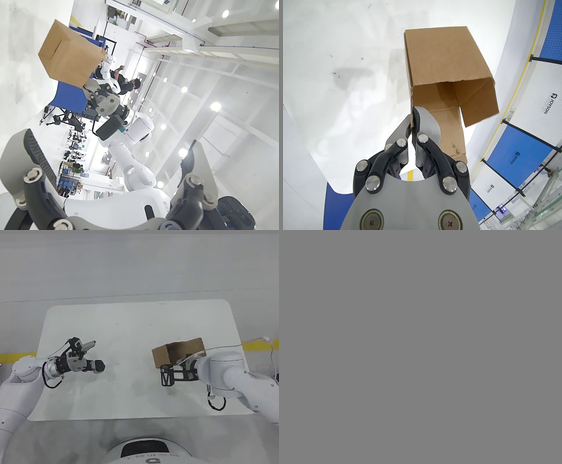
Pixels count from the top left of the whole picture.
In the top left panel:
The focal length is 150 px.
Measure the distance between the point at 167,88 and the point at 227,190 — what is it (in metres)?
4.58

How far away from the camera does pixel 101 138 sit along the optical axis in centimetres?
33.7

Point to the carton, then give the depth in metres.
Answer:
[68, 57], 0.283 metres

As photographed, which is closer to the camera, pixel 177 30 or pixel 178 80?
pixel 177 30

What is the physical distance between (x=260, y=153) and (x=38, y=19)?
5.05m

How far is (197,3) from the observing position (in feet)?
20.36

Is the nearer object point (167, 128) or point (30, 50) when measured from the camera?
point (30, 50)

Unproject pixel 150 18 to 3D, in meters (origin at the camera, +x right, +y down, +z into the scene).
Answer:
(0.364, -3.387, 5.614)

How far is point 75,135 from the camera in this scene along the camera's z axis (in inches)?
240.03

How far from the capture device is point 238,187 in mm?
3996

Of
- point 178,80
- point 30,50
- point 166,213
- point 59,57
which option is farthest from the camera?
point 178,80

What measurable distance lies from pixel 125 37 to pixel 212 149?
19.140ft

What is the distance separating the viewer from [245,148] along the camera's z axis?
4322 mm

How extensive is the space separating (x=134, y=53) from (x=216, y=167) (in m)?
5.87

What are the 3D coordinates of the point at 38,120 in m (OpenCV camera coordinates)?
(-1.901, 0.086, 2.493)

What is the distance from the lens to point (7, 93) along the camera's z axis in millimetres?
266

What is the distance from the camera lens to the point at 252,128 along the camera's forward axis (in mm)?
4362

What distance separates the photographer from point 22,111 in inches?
13.77
